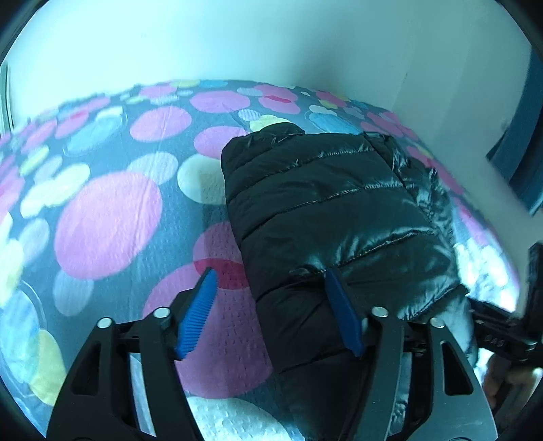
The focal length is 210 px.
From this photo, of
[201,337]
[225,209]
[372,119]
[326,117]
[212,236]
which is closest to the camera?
[201,337]

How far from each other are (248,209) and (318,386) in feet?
0.47

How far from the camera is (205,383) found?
0.11 m

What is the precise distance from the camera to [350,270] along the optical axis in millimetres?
130

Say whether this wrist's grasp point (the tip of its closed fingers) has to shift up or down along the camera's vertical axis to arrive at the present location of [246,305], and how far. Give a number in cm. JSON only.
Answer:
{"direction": "down", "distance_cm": 4.0}

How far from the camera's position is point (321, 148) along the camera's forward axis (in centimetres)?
19.2

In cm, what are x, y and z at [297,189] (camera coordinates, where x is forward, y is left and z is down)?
(16.7, -2.0, -2.5)

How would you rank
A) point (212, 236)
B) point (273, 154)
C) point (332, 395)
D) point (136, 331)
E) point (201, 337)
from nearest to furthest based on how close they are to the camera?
point (136, 331) → point (332, 395) → point (201, 337) → point (273, 154) → point (212, 236)

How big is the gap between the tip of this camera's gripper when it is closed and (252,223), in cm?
5.1

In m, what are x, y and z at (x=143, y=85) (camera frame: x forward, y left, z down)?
(0.500, 0.439, -0.458)

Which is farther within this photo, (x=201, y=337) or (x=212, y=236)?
(x=212, y=236)

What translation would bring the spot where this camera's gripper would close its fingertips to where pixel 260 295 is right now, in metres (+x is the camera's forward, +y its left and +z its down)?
(0.011, 0.008, 0.019)

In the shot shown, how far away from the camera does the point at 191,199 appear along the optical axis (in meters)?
0.24

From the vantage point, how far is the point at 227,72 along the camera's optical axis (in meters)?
0.58

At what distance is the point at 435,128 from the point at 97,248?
3.505ft

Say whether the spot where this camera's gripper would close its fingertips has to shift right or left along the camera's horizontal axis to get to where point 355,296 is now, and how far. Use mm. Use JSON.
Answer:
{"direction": "right", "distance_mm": 37}

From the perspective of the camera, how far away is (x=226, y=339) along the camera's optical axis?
0.472 ft

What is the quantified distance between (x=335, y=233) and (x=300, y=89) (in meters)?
0.70

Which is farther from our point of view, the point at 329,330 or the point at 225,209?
the point at 225,209

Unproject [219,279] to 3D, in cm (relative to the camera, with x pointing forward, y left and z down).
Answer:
(18.5, 4.9, 5.5)

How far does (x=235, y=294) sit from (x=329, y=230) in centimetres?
9.9

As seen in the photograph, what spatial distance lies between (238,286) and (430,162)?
695mm

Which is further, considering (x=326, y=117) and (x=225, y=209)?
(x=326, y=117)

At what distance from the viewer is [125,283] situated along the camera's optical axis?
155 mm

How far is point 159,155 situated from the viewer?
0.938ft

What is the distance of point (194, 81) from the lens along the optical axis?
542 mm

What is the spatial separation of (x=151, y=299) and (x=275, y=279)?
0.12 meters
